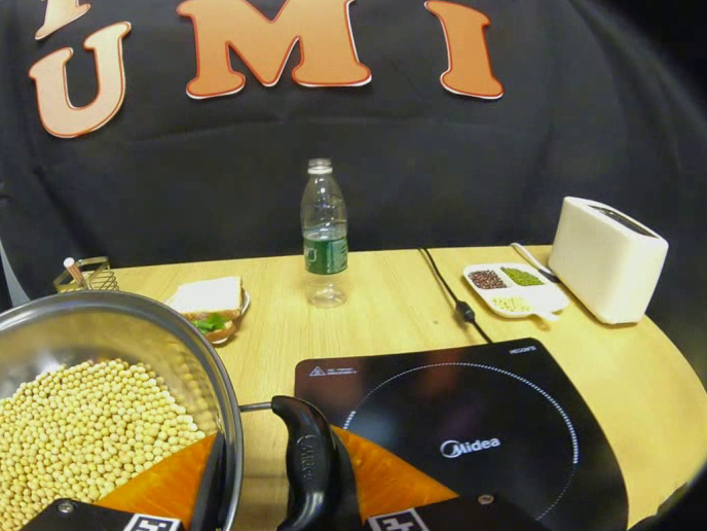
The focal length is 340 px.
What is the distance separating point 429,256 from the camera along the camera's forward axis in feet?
2.026

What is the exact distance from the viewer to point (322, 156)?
608 mm

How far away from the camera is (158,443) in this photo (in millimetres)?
145

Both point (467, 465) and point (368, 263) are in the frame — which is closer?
point (467, 465)

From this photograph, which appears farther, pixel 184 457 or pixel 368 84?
pixel 368 84

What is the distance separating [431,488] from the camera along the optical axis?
0.265ft

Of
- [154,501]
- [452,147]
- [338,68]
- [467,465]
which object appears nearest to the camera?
[154,501]

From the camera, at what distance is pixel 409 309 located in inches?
18.52

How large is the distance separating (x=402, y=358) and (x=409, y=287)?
0.779 feet

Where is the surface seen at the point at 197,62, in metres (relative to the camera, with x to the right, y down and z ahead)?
(-0.253, -0.446, 0.454)

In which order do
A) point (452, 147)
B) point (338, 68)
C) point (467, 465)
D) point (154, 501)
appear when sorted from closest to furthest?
1. point (154, 501)
2. point (467, 465)
3. point (338, 68)
4. point (452, 147)

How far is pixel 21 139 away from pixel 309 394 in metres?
0.843

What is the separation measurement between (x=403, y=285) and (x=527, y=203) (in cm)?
44.8

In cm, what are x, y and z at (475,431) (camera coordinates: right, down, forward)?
(10.4, 13.9, 21.3)

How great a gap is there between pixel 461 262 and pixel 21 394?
670 millimetres

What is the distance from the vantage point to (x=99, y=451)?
0.412 feet

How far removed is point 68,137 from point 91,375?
2.059 ft

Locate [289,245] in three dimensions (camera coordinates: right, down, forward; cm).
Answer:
(-13.5, -4.9, 68.9)

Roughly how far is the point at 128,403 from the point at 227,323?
0.216m

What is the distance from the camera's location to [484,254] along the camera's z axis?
634mm

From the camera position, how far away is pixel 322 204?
0.415 metres

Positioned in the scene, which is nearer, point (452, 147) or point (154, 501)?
point (154, 501)

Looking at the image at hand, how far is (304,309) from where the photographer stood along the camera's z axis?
471 millimetres
